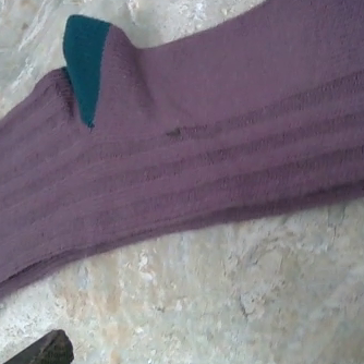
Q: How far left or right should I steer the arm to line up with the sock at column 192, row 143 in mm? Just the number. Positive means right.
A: -13
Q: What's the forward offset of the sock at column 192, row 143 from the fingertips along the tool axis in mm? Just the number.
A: 81
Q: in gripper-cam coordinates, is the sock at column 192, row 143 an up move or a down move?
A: up
